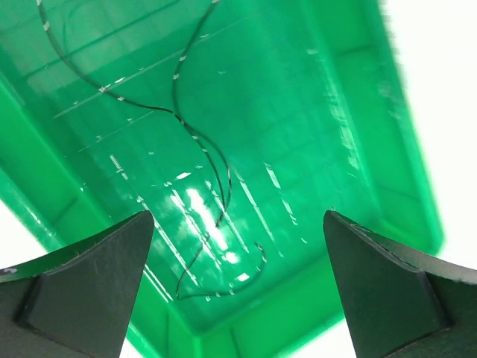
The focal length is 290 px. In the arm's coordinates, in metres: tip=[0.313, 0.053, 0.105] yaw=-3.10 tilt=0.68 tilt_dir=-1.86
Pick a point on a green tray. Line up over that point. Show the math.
Green tray: at (291, 83)
Going straight down, the gripper lands at: (209, 177)
Error right in the image ≈ 0.069 m
Error up in the image ≈ 0.073 m
Image right, in the arm's axes = (cos(yaw), sin(yaw)) = (cos(-3.10), sin(-3.10)) = (-0.999, -0.042)
Image up, in the arm's axes = (-sin(yaw), cos(yaw)) = (0.042, -0.999)
Move = error right × image right + error up × image up = 0.069 × (-0.999, -0.042) + 0.073 × (0.042, -0.999) = (-0.066, -0.076) m
New position = tip + move = (0.313, 0.053) + (-0.066, -0.076) = (0.247, -0.023) m
Length of the move = √((-0.066)² + (-0.076)²) = 0.101 m
Already lined up (within 0.02 m)? 0.101 ≥ 0.02, so no
